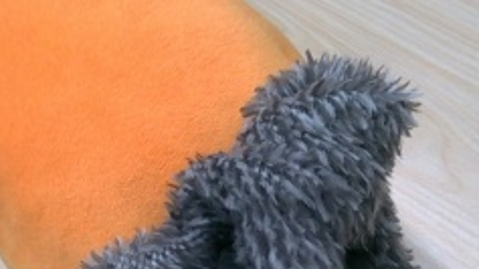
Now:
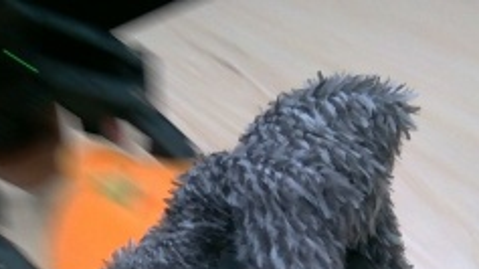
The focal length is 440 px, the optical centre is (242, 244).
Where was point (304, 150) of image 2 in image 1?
moved
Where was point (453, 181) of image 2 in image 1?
[425, 73]
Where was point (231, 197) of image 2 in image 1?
moved
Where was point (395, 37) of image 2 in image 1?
out of view
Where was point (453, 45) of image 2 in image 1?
out of view
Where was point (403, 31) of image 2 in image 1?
out of view
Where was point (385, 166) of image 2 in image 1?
on the gripper
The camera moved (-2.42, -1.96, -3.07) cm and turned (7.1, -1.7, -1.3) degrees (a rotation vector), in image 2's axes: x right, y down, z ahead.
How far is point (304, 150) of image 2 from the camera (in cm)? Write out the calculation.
In image 1: it moved, so can't triangulate
Estimated depth ≈ 8.0 cm
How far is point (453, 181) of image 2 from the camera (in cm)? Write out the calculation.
In image 1: (425, 73)
Lens distortion: small
With the camera's turn undone = (425, 73) rotated by (-7.1, 1.7, 1.3) degrees = (436, 136)
Shift in y = 136 − 181 = -45 px
Pixels from centre = 136 − 244 = -108 px
Depth = (focal length × move down − pixels from centre × move ahead) / shift = (440 × (-1.96) − (-108) × (-3.07)) / (-45) = (-862.4 − 331.56) / (-45) = -1193.96 / (-45) = 26.5 cm
